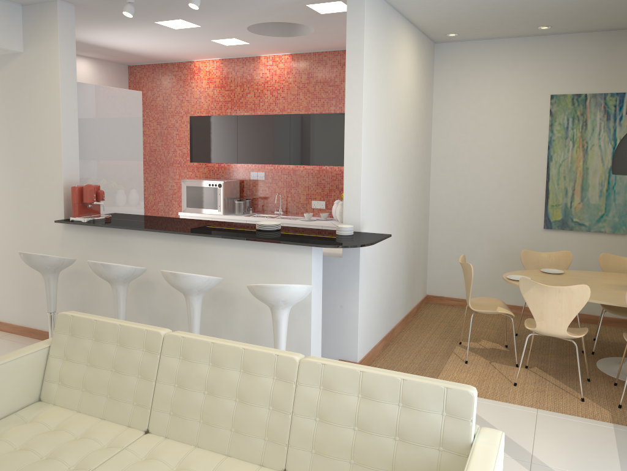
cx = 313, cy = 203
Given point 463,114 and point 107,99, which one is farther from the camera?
point 463,114

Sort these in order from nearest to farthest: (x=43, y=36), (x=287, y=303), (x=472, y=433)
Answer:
1. (x=472, y=433)
2. (x=287, y=303)
3. (x=43, y=36)

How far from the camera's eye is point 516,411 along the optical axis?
396cm

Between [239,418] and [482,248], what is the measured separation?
464 centimetres

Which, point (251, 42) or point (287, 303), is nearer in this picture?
point (287, 303)

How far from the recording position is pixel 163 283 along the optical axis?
15.1 feet

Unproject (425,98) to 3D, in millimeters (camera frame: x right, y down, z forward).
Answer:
(1286, -1207, 6239)

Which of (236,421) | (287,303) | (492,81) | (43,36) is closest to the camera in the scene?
(236,421)

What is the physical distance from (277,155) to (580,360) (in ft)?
13.8

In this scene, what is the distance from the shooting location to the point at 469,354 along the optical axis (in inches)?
200

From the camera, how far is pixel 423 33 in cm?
604

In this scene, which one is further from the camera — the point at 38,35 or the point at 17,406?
the point at 38,35

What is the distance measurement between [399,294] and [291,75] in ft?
11.2

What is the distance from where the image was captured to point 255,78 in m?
7.62

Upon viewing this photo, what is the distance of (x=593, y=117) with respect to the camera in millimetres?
5869

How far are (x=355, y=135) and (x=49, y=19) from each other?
9.82 feet

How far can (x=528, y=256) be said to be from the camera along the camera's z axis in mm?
5535

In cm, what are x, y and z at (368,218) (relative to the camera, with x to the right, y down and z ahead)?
(47, 13, 464)

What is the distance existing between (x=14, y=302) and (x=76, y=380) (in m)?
3.00

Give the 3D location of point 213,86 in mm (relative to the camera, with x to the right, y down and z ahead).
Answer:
(-1465, -1704, 7930)

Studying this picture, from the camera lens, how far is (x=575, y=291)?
4.10 m

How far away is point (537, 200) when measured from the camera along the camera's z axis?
6189 mm

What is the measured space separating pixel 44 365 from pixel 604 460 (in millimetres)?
3393
